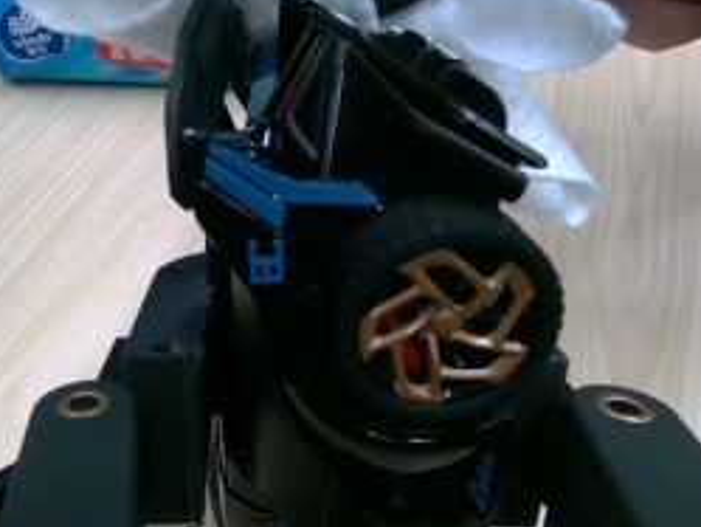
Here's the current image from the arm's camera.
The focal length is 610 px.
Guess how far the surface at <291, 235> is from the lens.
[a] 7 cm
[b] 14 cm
a
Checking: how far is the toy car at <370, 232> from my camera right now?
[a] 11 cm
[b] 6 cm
b
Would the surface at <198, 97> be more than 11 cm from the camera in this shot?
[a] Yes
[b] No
b
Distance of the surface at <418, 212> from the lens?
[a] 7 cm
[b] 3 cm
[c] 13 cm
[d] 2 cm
a
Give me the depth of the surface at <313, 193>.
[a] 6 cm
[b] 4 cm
a
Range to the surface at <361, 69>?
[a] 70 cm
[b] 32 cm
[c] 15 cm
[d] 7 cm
d
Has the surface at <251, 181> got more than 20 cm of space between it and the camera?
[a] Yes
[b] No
b
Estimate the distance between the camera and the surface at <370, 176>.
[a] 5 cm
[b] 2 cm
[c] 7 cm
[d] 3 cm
c
